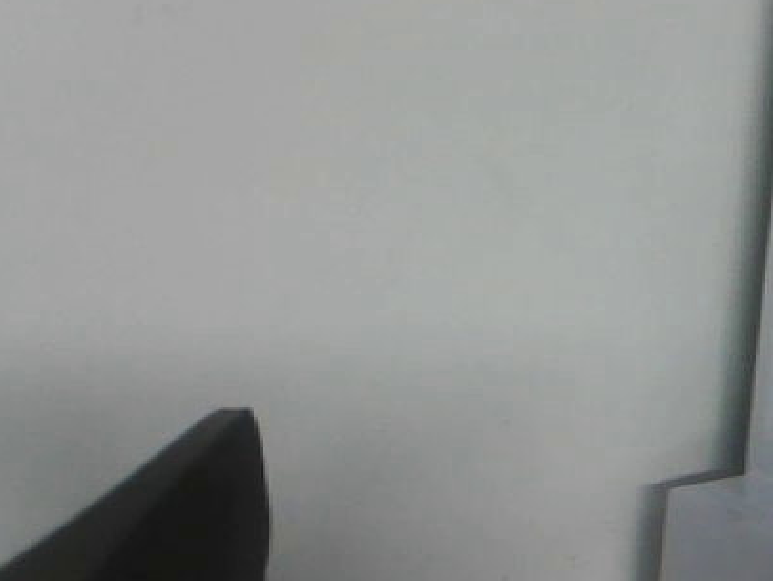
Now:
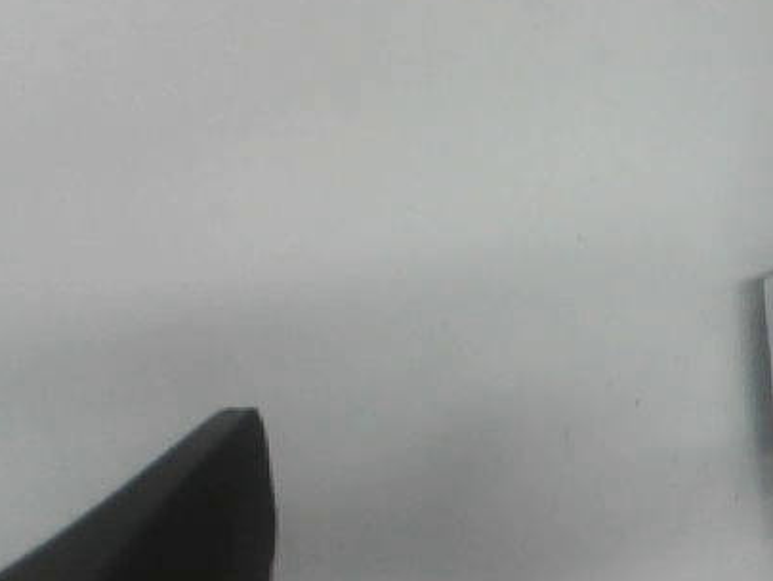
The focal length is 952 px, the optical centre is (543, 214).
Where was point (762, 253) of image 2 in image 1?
[664, 457]
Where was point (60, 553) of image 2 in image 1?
on the gripper
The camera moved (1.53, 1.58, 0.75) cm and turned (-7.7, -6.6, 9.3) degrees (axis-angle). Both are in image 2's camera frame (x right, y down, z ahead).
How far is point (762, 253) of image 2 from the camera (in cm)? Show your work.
In image 1: (664, 457)
Lens distortion: small
Without the rotation = (664, 457) rotated by (7.7, 6.6, -9.3) degrees = (801, 298)
Parallax in y = 298 - 253 = 45 px
Pixels from centre = 298 - 214 = 84 px
Depth = (focal length * move down - pixels from centre * move ahead) / parallax = (952 * 1.58 - 84 * 0.75) / 45 = (1504.16 - 63) / 45 = 1441.16 / 45 = 32.0 cm
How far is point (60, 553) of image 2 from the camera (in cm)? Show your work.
In image 1: it moves with the camera, so can't triangulate
Estimated depth ~ 8.4 cm
